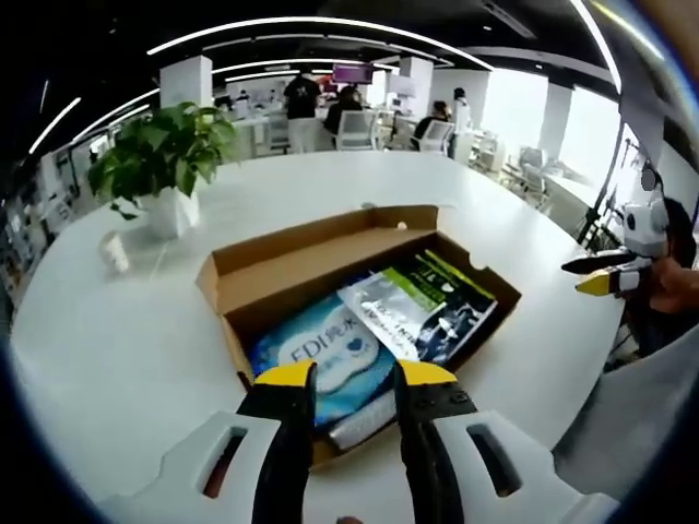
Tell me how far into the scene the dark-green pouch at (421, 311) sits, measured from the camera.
223 mm
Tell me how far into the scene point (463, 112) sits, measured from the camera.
2817 mm
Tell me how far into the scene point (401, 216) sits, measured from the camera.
375 mm
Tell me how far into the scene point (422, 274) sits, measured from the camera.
271 mm
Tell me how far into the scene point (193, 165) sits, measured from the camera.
336 mm
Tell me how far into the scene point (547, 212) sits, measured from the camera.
1901 mm
